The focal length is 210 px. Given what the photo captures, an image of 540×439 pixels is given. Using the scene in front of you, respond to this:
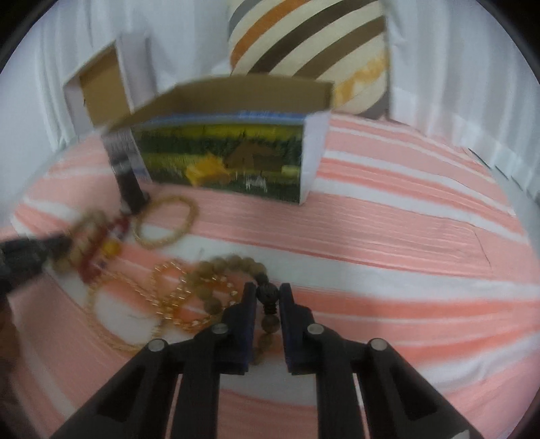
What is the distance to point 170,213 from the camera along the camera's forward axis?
18.3cm

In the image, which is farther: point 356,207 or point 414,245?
point 356,207

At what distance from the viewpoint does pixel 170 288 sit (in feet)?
0.436

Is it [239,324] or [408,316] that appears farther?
[408,316]

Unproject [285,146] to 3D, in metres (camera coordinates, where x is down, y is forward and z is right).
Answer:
(-0.063, 0.144, 0.014)

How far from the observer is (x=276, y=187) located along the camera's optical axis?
0.578 feet

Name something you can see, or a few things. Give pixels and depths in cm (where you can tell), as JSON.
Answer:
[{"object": "amber bead string", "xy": [188, 304]}, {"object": "brown bead bracelet", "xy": [236, 262]}, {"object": "open printed cardboard box", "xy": [230, 158], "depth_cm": 16.6}]

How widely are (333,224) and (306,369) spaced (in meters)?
0.128

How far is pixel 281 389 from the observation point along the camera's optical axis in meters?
0.090

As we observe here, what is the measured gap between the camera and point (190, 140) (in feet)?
0.525

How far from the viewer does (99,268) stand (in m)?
0.140

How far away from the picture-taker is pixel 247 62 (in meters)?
0.345

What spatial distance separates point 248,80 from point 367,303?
1.095 ft

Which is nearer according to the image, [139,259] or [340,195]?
[139,259]

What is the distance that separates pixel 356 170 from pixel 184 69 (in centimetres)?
51.3

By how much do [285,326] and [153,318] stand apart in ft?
0.311

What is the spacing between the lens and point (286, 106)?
279mm

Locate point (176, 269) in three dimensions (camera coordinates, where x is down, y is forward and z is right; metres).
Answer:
(0.029, 0.143, -0.068)
